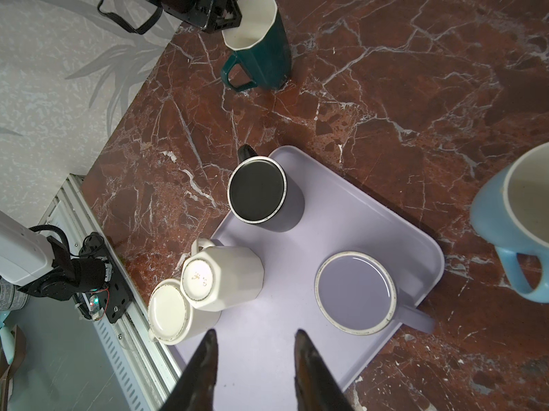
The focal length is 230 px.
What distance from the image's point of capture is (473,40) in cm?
32.9

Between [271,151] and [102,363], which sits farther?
[102,363]

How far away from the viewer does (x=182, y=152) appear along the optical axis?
1.532 feet

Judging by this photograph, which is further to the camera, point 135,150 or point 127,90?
point 127,90

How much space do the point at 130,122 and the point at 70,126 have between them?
0.160 m

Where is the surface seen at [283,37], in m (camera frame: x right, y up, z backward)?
(0.011, 0.230, -0.343)

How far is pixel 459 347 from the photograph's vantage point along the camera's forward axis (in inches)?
10.81

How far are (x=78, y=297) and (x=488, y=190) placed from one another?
0.721 meters

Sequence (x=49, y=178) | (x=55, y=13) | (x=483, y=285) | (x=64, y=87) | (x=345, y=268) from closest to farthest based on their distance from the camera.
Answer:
(x=345, y=268), (x=483, y=285), (x=55, y=13), (x=64, y=87), (x=49, y=178)

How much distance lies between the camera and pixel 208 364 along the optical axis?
72 mm

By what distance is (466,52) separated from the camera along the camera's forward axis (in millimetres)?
329

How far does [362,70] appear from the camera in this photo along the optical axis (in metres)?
0.372

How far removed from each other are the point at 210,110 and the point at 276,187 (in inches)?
11.06

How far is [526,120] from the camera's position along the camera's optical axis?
0.970ft

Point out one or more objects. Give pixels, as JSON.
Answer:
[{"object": "blue mug", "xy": [537, 213]}]

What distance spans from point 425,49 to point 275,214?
31.0 cm

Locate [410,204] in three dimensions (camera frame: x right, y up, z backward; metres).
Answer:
(0.173, 0.001, -0.317)

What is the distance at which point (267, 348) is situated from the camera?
0.336 meters
